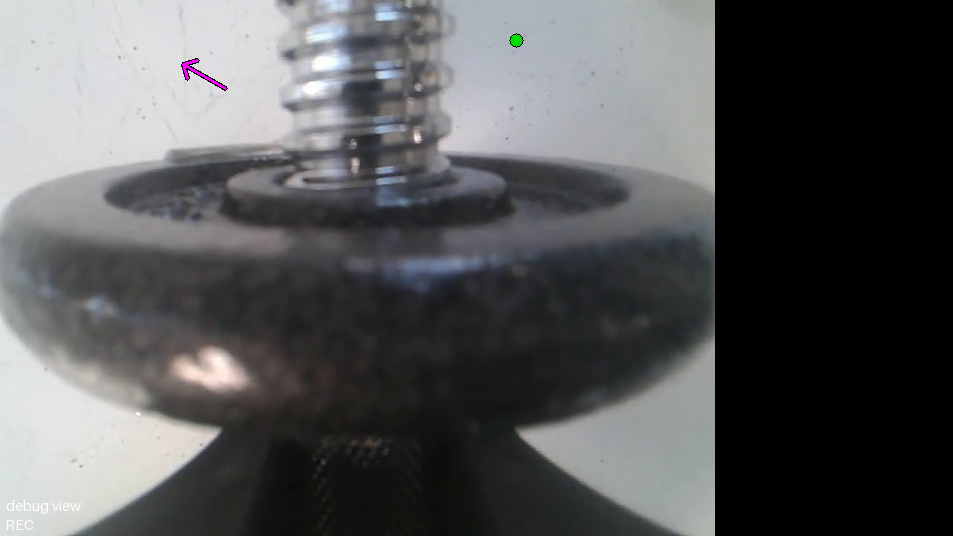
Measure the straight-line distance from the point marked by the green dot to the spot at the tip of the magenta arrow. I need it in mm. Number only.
84
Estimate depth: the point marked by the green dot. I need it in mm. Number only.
144
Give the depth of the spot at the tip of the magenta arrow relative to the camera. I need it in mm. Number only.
131
